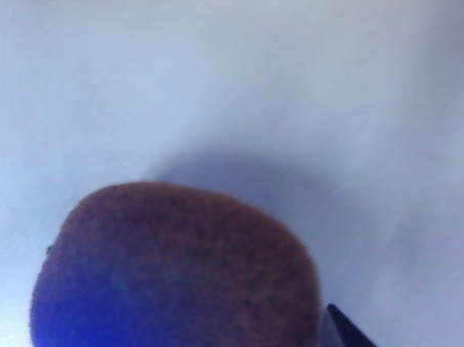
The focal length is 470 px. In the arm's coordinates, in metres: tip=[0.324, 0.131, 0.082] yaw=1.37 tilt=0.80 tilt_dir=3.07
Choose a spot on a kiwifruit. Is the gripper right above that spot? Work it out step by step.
Kiwifruit: at (173, 282)
Where the gripper would land: (145, 310)
Error right in the picture ~ 0.006 m
Error up in the picture ~ 0.005 m
Picture right, in the arm's axes = (cos(yaw), sin(yaw)) = (cos(1.37), sin(1.37)) = (0.199, 0.980)
Picture up, in the arm's axes = (-sin(yaw), cos(yaw)) = (-0.980, 0.199)
Move = error right * picture right + error up * picture up = 0.006 * (0.199, 0.980) + 0.005 * (-0.980, 0.199) = (-0.004, 0.007) m
Target = tip + move = (0.324, 0.131) + (-0.004, 0.007) = (0.320, 0.138) m
Distance to move = sqrt((-0.004)**2 + 0.007**2) = 0.008 m
Lined up (within 0.02 m)? 0.008 < 0.02, so yes
